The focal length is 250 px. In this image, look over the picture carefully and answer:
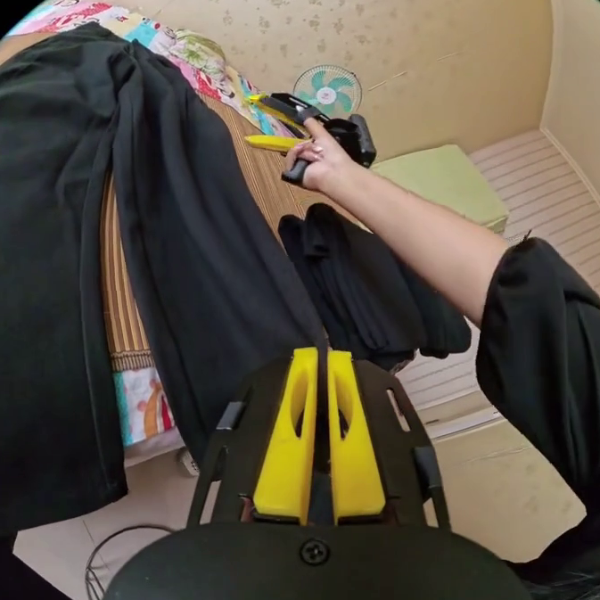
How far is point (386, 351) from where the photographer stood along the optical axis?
46.1 cm

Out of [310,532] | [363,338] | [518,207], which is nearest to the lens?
[310,532]

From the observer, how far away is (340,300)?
0.492m

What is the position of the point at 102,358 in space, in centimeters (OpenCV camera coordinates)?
(-15.8, 3.7, 16.4)

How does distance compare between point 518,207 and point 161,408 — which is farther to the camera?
point 518,207

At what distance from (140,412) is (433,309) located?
64.7 cm

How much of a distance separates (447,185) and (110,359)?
8.258 ft

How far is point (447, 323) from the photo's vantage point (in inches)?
23.67

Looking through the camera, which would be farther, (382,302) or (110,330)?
(382,302)

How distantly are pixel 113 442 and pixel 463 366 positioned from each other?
2690 millimetres

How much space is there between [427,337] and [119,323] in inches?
24.55

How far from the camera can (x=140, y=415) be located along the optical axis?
0.583 ft

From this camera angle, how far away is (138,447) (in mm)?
170

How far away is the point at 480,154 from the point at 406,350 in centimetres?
290.7

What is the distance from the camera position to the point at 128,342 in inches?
7.60

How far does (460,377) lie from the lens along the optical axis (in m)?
2.102

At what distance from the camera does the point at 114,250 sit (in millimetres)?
221

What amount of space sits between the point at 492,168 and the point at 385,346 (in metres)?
2.864

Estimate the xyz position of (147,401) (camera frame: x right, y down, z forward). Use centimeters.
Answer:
(-13.6, 8.0, 18.7)

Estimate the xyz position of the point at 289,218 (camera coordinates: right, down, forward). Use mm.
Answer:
(-25, -176, 542)

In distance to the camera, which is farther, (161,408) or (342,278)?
(342,278)

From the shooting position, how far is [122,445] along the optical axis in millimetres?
149

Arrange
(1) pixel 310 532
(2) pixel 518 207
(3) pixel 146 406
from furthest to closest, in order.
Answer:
(2) pixel 518 207, (3) pixel 146 406, (1) pixel 310 532
